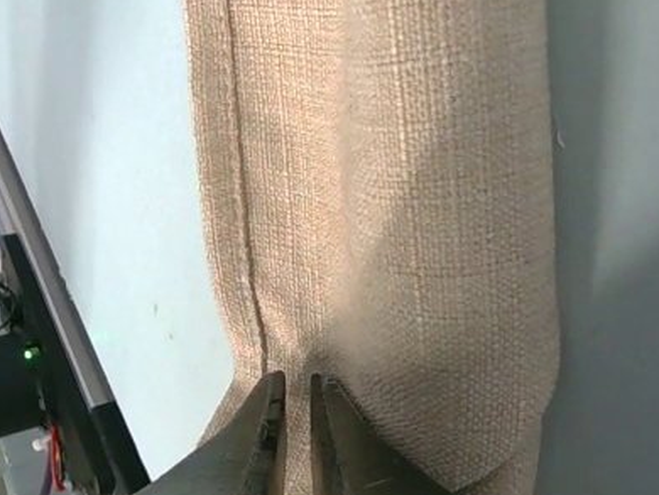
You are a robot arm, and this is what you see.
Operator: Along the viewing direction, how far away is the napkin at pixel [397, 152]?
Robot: 9.9 cm.
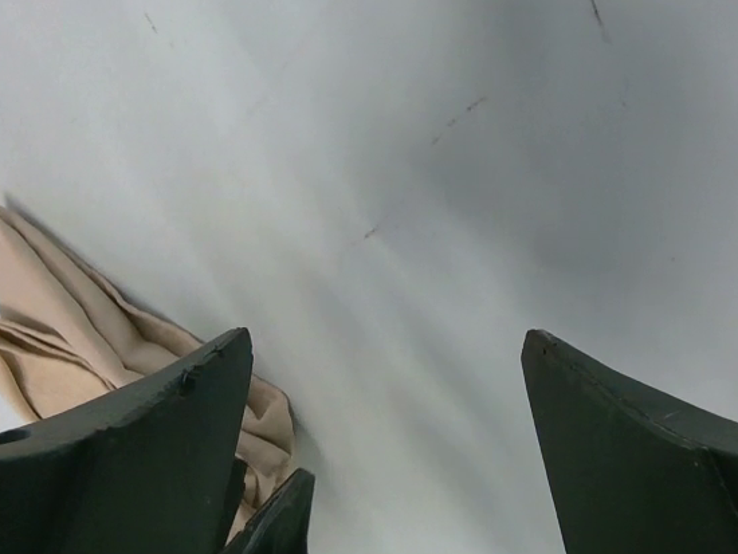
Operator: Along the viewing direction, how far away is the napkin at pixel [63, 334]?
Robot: 32.7 cm.
